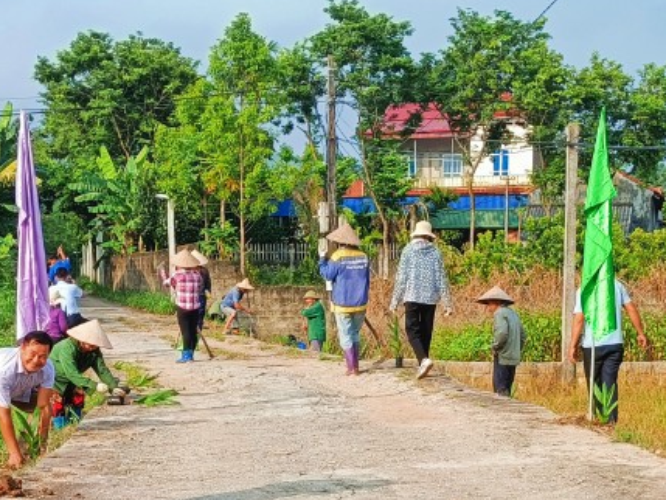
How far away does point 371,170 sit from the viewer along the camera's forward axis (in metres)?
30.3

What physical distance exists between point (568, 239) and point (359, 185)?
2188cm

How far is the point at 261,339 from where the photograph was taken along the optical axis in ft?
69.5

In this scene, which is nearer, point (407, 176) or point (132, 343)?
point (132, 343)

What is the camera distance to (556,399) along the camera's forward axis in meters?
11.1

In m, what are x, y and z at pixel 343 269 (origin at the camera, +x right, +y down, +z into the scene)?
(0.12, 0.21, 11.90)

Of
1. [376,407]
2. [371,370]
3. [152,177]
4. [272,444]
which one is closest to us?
[272,444]

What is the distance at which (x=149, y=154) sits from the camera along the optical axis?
3399cm

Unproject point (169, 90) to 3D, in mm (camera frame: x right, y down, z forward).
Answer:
(-5142, -5002, 36911)

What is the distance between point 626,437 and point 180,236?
85.4ft

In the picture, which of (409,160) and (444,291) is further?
(409,160)

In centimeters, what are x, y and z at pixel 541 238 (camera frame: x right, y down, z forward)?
(454, -24, 2518)

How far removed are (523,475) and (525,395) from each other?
5332 mm

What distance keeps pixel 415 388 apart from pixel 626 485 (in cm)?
478

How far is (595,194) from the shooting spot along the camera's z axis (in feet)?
30.2

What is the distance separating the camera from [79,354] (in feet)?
26.1

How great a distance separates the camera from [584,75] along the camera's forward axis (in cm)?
2898

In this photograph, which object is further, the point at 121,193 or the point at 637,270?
the point at 121,193

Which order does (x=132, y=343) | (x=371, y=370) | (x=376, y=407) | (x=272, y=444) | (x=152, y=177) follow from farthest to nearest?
(x=152, y=177) > (x=132, y=343) > (x=371, y=370) > (x=376, y=407) > (x=272, y=444)

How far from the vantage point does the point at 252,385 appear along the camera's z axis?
12.0 metres

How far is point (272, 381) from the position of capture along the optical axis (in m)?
12.3

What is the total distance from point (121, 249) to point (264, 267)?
775 cm

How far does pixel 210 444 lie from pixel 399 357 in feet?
17.8
